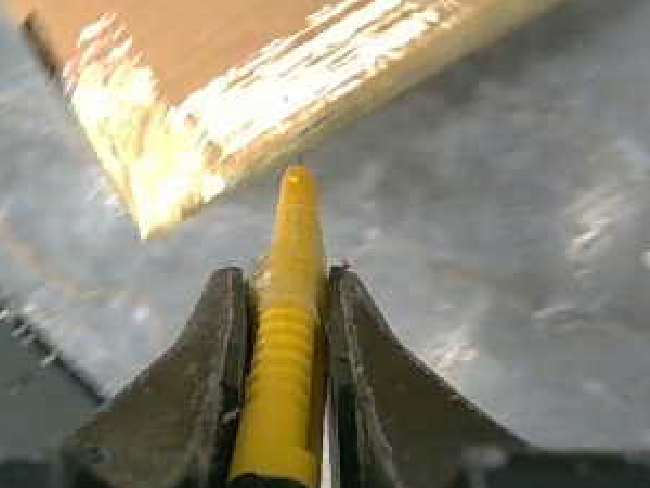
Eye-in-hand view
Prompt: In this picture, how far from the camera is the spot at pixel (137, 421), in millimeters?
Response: 85 millimeters.

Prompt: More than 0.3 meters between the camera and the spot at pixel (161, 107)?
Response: No.

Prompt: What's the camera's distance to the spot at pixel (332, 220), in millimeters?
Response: 247 millimeters.

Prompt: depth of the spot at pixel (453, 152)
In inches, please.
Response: 9.2 inches.

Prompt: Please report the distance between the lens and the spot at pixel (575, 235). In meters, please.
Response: 0.232 meters.

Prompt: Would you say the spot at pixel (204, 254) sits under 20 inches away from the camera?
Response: Yes.

